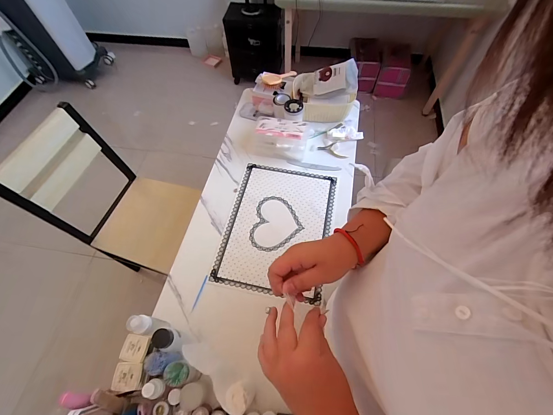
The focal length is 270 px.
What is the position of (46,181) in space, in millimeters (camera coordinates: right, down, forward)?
(-787, -88, 908)

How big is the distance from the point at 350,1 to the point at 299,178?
3.988 feet

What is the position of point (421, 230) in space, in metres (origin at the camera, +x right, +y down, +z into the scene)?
(0.141, 0.022, 0.258)

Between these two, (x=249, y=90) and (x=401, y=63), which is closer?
(x=249, y=90)

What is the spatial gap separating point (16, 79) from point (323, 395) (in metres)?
2.859

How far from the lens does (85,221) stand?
104.6cm

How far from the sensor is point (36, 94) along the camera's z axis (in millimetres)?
2108

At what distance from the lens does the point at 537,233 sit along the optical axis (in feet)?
0.600

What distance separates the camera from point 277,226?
74.7cm

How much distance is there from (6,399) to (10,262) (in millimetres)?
777

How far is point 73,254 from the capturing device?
151.1 cm

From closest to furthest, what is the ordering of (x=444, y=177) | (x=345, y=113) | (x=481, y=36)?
(x=444, y=177) < (x=345, y=113) < (x=481, y=36)

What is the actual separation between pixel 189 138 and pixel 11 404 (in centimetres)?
184.2

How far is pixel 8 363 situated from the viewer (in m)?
1.460

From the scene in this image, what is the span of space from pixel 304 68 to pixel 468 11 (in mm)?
1257

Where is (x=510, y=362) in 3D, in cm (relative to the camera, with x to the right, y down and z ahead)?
(14.6, 9.7, 16.6)

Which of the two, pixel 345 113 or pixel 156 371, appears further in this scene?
pixel 345 113

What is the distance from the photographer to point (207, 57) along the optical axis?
245.1 cm

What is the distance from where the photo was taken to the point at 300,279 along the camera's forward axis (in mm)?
365

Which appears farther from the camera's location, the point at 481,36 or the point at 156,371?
the point at 481,36

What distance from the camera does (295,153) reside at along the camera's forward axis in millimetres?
850

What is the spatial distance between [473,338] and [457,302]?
0.024 meters

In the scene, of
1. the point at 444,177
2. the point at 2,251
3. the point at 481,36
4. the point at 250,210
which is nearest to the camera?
the point at 444,177
